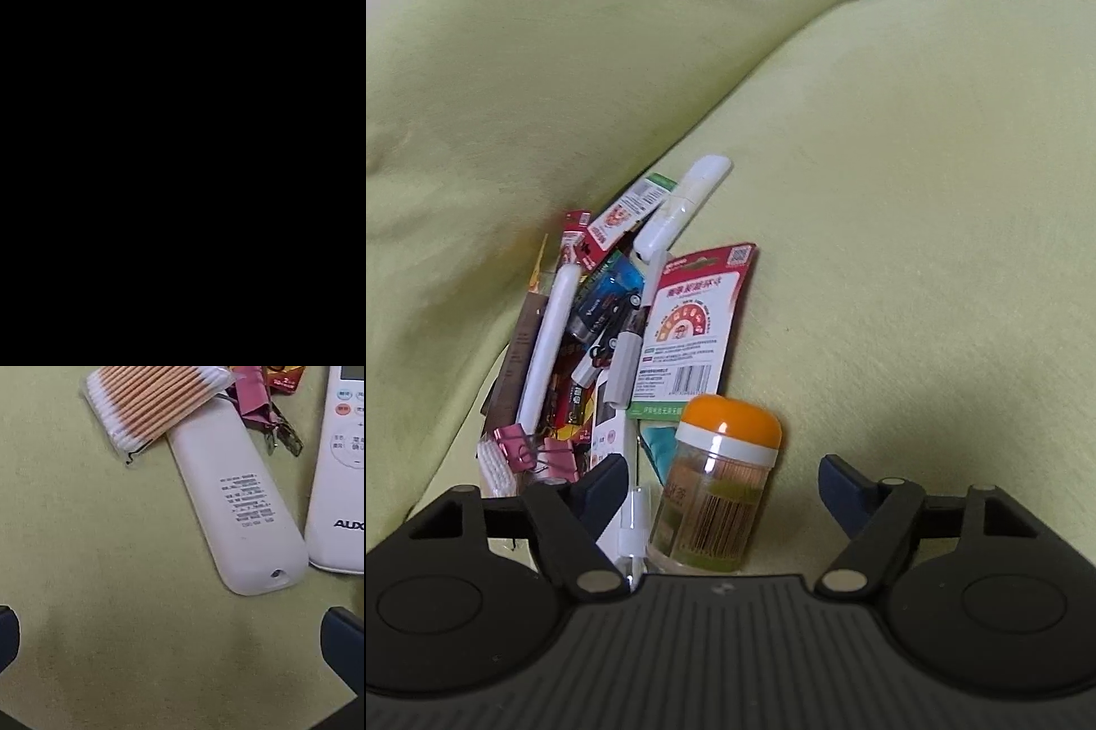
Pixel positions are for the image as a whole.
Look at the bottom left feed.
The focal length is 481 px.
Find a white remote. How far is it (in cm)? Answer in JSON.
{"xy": [234, 499], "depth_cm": 23.2}
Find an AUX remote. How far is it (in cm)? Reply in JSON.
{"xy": [354, 461], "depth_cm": 24.3}
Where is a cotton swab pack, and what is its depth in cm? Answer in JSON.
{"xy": [158, 383], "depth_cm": 24.7}
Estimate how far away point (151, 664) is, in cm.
19.9
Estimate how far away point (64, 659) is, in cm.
20.1
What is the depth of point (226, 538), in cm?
22.1
